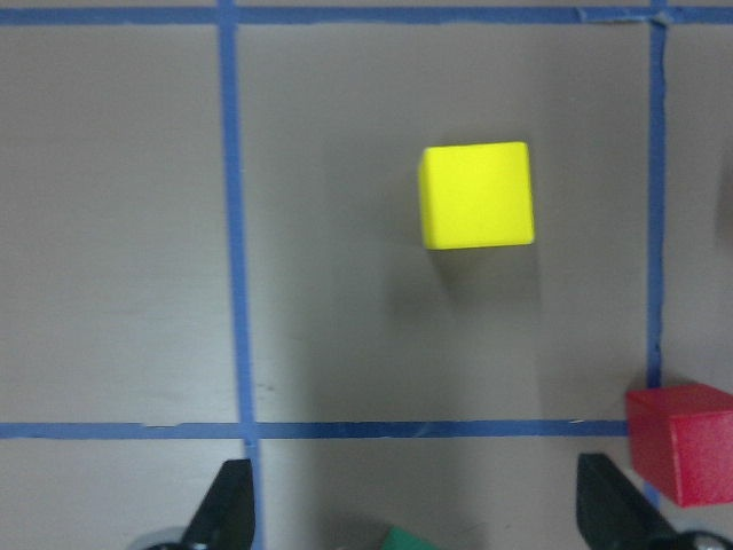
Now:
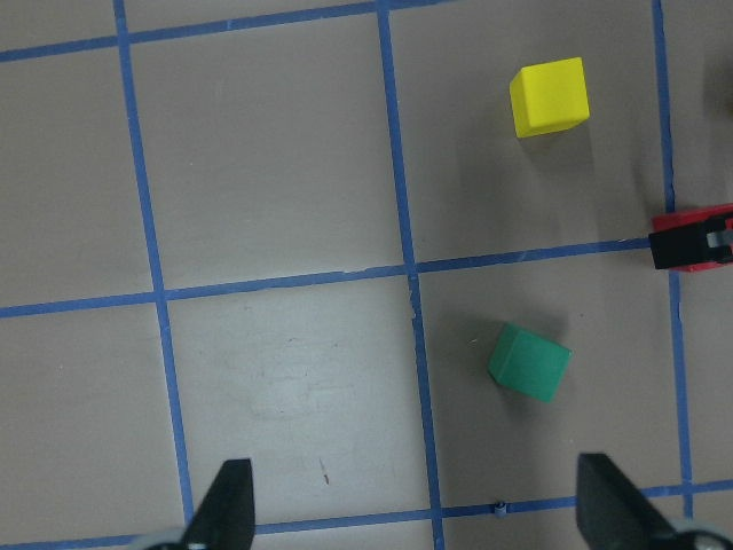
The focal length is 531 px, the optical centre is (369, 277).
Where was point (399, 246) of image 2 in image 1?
[232, 395]
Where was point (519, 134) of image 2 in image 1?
[428, 245]
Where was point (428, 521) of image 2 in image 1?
out of view
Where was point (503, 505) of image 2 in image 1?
out of view
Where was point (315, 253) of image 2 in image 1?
[102, 392]
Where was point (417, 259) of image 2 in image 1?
[259, 417]
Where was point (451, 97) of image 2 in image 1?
[332, 176]
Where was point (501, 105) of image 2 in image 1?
[406, 196]
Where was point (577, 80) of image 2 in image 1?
[516, 178]
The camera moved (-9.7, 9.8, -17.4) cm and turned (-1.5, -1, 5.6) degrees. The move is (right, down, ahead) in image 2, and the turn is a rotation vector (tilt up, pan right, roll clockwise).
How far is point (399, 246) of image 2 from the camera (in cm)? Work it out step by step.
Match in image 1: (232, 395)
Lens distortion: small
With the camera's turn undone = (232, 395) rotated by (1.5, 1, -5.6) degrees = (254, 392)
Shift in y = 392 − 246 = 146 px
Pixels from centre = 392 − 277 = 115 px
Depth = (focal length × move down − pixels from centre × move ahead) / shift = (531 × 9.8 − 115 × (-17.4)) / 146 = (5203.8 − (-2001)) / 146 = 7204.8 / 146 = 49.3 cm
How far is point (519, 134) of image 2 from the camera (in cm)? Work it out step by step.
Match in image 1: (428, 245)
Lens distortion: small
With the camera's turn undone = (428, 245) rotated by (1.5, 1, -5.6) degrees = (433, 225)
Shift in y = 225 − 134 = 91 px
Pixels from centre = 225 − 277 = -52 px
Depth = (focal length × move down − pixels from centre × move ahead) / shift = (531 × 9.8 − (-52) × (-17.4)) / 91 = (5203.8 − 904.8) / 91 = 4299 / 91 = 47.2 cm
